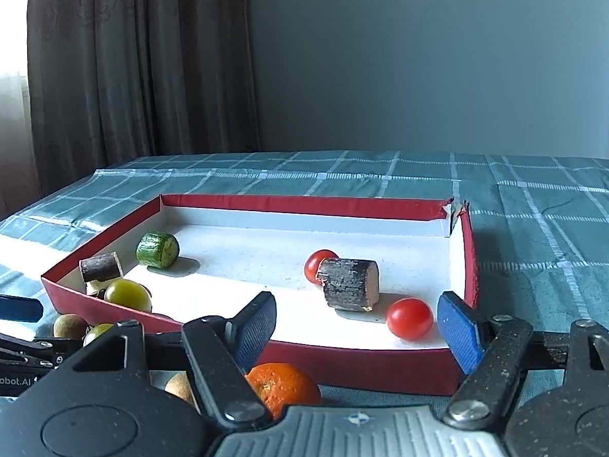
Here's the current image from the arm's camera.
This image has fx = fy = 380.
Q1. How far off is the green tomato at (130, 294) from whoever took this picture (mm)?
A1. 226 mm.

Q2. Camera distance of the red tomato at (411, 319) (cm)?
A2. 21.7 cm.

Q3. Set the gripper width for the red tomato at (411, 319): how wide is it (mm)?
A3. 27 mm.

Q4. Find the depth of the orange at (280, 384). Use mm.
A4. 158 mm.

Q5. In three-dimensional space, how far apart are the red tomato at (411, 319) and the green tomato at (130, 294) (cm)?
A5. 18.8 cm.

